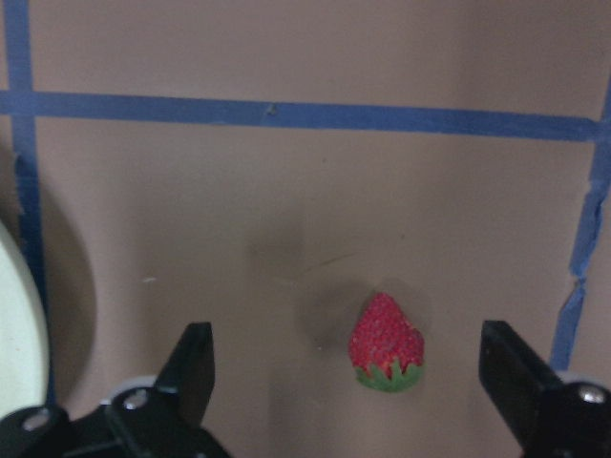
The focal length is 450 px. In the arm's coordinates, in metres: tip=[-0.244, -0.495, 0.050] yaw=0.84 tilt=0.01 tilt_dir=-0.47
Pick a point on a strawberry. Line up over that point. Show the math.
Strawberry: at (387, 345)
Spot straight below the gripper: (340, 293)
Offset right in the image ~ 0.018 m
Offset up in the image ~ -0.014 m
Image right, in the arm's axes = (cos(yaw), sin(yaw)) = (cos(0.84), sin(0.84)) = (0.667, 0.745)
Image up, in the arm's axes = (-sin(yaw), cos(yaw)) = (-0.745, 0.667)
Move = offset right * image right + offset up * image up = 0.018 * (0.667, 0.745) + (-0.014) * (-0.745, 0.667) = (0.022, 0.004) m
Goal = tip + move = (-0.244, -0.495) + (0.022, 0.004) = (-0.222, -0.491) m
Length of the move = sqrt(0.022**2 + 0.004**2) = 0.022 m
Lined up to begin with (within 0.02 m)? 0.022 >= 0.02, so no
